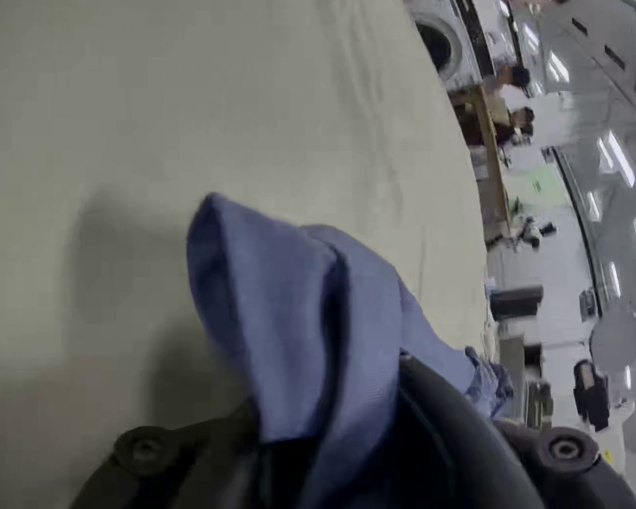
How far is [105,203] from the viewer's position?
0.233 feet

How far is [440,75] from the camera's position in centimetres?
122.2

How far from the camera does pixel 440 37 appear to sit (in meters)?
1.021

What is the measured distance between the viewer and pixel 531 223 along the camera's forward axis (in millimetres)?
3424

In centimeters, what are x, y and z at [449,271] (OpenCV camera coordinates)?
(22.4, 3.5, 44.4)

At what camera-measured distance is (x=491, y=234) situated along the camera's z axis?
3983 millimetres

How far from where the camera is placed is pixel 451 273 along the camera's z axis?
449 millimetres

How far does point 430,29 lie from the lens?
1000 millimetres

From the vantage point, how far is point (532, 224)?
3.408 m

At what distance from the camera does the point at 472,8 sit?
810 mm
